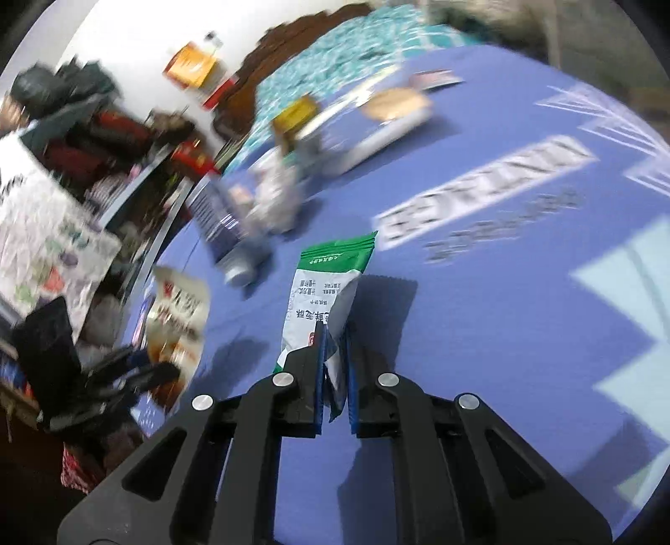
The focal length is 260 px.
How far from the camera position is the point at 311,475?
11.5 cm

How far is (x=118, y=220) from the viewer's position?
116.3cm

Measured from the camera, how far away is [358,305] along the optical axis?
0.545ft

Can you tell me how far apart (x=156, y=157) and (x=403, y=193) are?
7.107ft

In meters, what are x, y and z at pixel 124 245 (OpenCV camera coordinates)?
(-1.252, -0.141, 1.158)

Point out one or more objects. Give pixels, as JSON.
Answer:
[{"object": "cluttered shelf", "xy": [105, 168]}]

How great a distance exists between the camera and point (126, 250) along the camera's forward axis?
1.151 m

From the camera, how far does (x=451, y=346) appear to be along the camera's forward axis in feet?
0.379

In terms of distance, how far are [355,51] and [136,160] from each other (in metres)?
1.672

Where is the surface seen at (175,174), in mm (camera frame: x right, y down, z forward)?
(-1333, -791, 1755)

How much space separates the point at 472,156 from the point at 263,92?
2095 millimetres

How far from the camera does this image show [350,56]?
1.008 m

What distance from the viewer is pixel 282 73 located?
1569 millimetres

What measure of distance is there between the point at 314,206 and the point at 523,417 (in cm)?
25.7

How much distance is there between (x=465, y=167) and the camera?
172 millimetres

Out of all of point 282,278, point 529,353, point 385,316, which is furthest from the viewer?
point 282,278

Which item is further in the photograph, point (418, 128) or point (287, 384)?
point (418, 128)

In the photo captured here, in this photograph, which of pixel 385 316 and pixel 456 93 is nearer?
pixel 385 316
